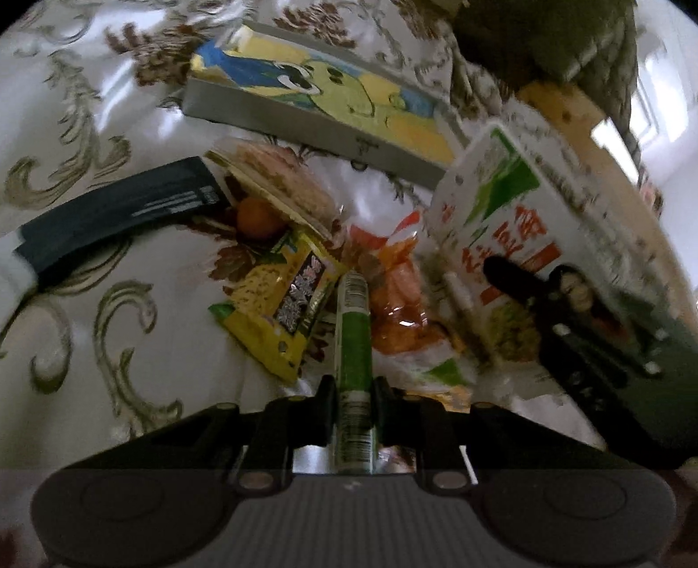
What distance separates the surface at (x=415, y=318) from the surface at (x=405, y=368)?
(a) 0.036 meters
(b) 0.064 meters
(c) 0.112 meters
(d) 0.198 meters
a
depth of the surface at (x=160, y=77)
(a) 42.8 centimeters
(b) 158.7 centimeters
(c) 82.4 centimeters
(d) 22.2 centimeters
d
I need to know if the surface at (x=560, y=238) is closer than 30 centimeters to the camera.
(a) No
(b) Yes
b
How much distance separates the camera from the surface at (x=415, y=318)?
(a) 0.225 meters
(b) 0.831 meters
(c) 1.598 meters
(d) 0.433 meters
a
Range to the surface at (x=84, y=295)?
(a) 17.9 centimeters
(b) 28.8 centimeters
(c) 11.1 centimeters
c
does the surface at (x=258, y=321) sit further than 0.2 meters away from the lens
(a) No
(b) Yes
a
